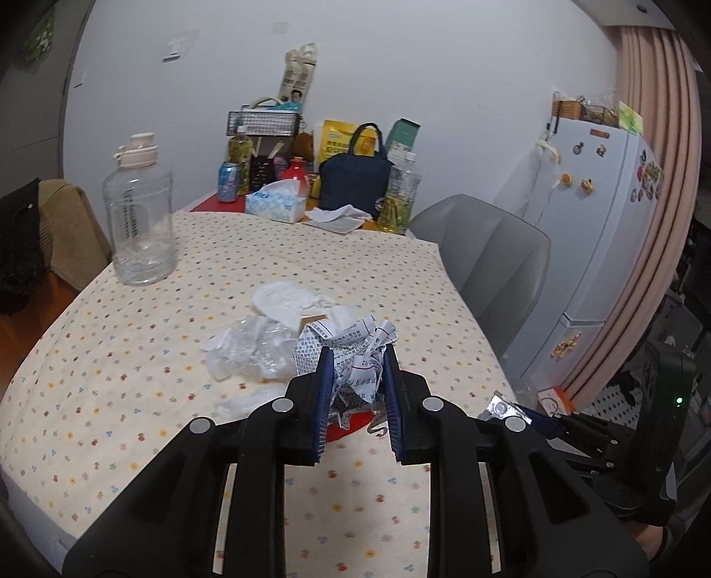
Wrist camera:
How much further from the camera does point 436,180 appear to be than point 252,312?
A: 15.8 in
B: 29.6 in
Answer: B: 29.6 in
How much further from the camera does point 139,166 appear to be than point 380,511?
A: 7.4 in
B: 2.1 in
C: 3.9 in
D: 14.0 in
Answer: C: 3.9 in
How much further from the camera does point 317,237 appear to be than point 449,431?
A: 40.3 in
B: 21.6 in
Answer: B: 21.6 in
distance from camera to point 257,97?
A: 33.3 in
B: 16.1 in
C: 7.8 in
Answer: A: 33.3 in
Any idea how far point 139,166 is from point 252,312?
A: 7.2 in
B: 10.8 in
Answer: B: 10.8 in
